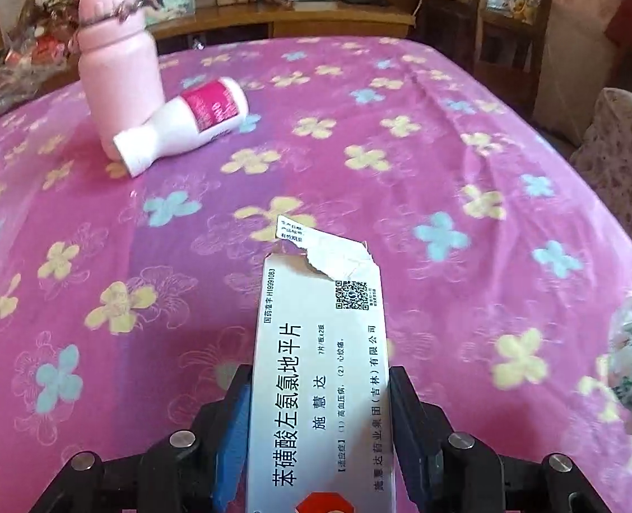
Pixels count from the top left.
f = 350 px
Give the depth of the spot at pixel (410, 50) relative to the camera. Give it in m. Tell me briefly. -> The spot at pixel (410, 50) sits 0.513 meters from the camera.
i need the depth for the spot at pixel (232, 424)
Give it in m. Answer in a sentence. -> In this image, the depth of the spot at pixel (232, 424) is roughly 0.081 meters.
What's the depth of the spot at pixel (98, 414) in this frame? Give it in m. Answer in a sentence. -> Looking through the camera, the spot at pixel (98, 414) is about 0.130 meters away.
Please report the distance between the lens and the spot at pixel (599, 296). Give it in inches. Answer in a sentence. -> In camera coordinates, the spot at pixel (599, 296) has a depth of 7.2 inches.
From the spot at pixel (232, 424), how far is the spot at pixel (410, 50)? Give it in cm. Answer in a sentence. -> Measured point to point, the spot at pixel (232, 424) and the spot at pixel (410, 50) are 62.4 centimeters apart.
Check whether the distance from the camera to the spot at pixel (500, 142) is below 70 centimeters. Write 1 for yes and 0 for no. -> 1
